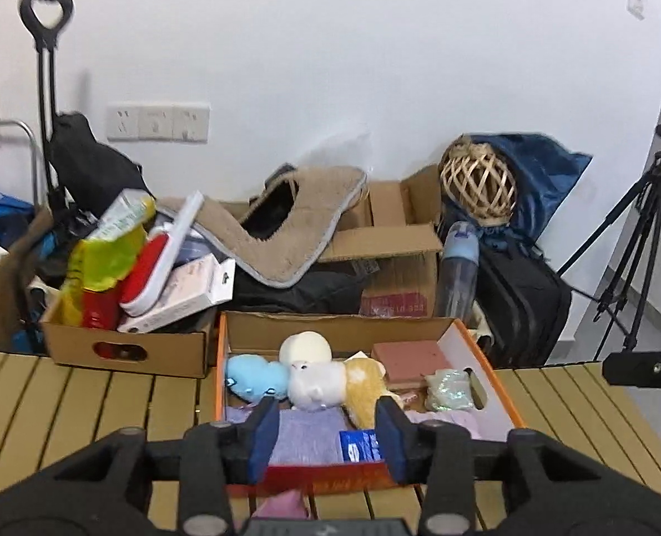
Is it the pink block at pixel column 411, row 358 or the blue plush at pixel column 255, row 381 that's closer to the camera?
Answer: The blue plush is nearer.
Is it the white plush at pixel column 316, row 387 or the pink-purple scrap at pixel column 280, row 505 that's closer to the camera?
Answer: The pink-purple scrap is nearer.
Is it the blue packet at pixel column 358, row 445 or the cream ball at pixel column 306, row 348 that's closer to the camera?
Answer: The blue packet is nearer.
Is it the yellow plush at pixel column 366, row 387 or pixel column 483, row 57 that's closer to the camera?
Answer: The yellow plush at pixel column 366, row 387 is nearer.
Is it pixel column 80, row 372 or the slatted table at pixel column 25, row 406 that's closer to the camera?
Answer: The slatted table at pixel column 25, row 406 is nearer.
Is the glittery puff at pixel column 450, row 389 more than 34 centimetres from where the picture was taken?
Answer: Yes.
